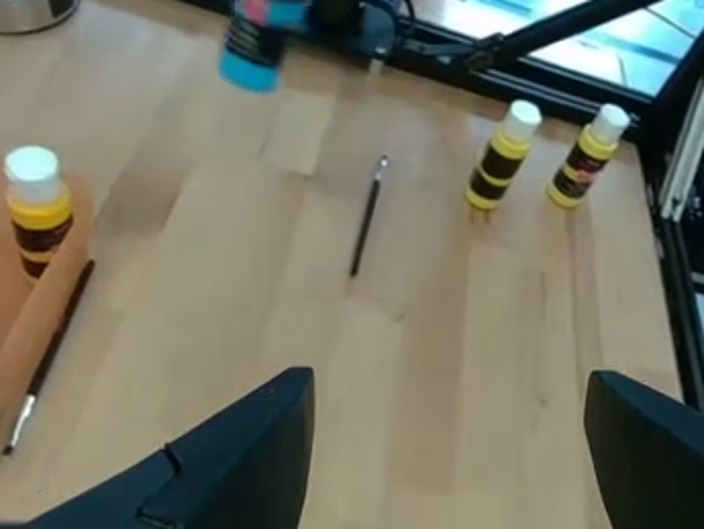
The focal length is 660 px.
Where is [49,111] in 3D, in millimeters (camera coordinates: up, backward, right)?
(121, -541, -240)

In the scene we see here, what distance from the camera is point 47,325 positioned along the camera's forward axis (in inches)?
16.08

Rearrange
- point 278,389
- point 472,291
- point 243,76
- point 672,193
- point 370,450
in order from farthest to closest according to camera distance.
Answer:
point 672,193
point 472,291
point 370,450
point 243,76
point 278,389

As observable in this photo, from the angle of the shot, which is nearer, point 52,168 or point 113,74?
point 52,168

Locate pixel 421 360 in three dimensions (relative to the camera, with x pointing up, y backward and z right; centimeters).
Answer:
(-7.0, -47.4, 5.0)

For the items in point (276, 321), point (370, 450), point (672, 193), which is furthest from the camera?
point (672, 193)

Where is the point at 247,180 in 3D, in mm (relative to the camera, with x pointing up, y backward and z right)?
(67, -543, -84)

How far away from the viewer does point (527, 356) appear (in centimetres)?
49.7

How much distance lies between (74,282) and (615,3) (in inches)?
20.43

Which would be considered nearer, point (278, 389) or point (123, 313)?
point (278, 389)

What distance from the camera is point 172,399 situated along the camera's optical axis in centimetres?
41.5

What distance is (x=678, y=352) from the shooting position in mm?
542

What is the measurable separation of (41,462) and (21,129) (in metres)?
0.272

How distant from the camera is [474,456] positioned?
436mm

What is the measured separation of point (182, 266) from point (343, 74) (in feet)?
0.940

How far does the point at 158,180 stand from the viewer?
521 mm

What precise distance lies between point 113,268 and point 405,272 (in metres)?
0.214

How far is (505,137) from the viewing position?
0.534 meters

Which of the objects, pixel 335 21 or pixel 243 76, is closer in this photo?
pixel 243 76

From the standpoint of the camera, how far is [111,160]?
524 millimetres

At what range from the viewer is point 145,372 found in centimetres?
42.1

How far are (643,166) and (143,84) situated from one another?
505 millimetres

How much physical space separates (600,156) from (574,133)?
0.134 m
